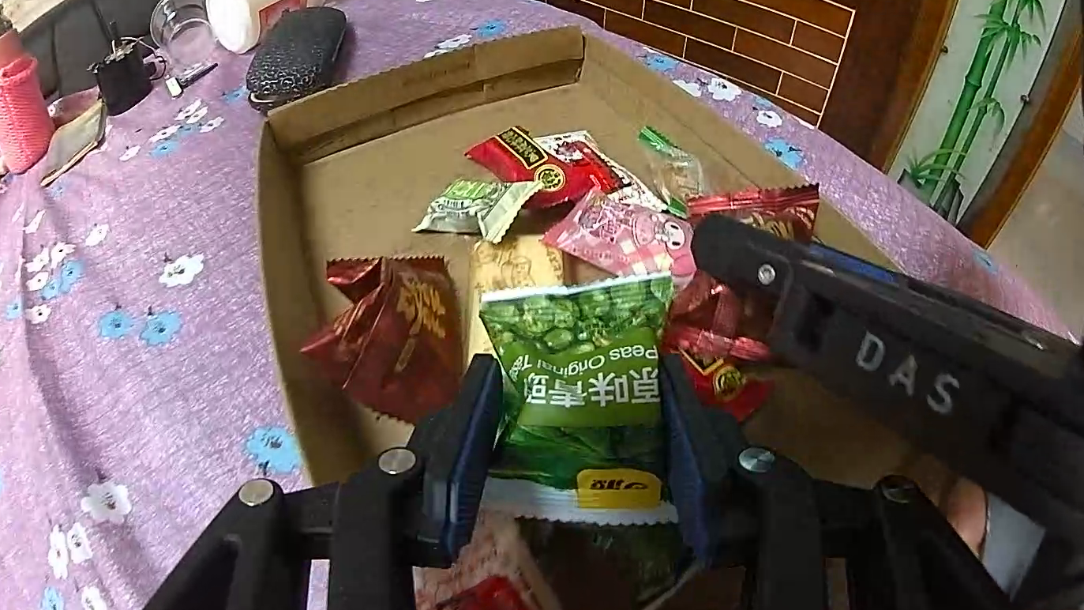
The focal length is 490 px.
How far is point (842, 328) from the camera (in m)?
0.071
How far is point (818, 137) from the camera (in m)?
0.270
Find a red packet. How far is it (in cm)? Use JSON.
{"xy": [393, 352], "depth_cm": 14.0}
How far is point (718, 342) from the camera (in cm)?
15.4
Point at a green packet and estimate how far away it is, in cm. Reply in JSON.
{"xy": [578, 352], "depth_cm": 10.7}
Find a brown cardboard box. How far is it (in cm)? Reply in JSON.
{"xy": [354, 160], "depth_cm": 24.8}
